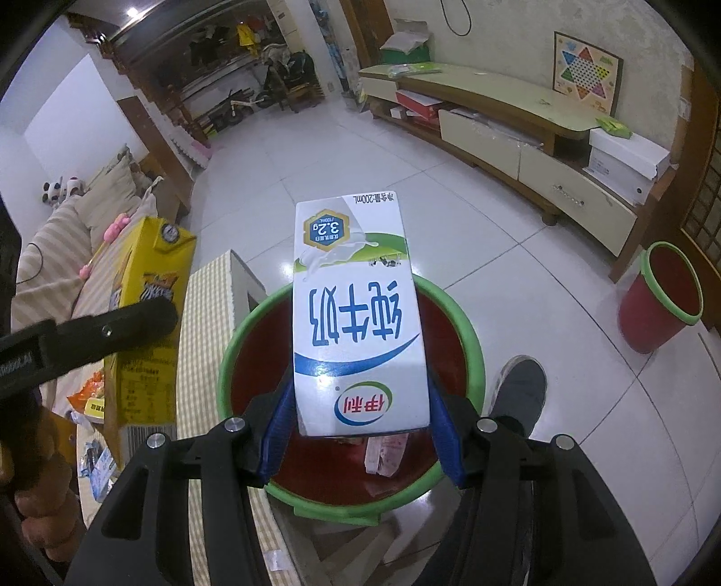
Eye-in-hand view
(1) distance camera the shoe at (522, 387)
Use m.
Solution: ~0.524 m
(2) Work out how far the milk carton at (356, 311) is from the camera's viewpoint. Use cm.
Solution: ~11.1 cm
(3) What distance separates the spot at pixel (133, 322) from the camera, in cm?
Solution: ~9.2 cm
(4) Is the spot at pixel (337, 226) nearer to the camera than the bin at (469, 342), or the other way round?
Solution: The spot at pixel (337, 226)
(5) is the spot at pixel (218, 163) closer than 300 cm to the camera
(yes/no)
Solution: Yes
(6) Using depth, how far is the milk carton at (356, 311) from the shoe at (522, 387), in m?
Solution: ~0.579 m
